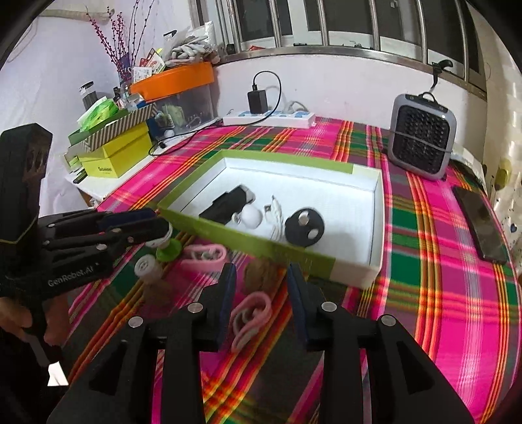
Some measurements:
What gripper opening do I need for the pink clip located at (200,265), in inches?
About 1.1 inches
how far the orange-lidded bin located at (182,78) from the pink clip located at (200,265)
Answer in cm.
About 53.2 centimeters
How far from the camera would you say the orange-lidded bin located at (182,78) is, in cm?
About 43.3 centimeters
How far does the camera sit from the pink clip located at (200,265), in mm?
About 181 millimeters
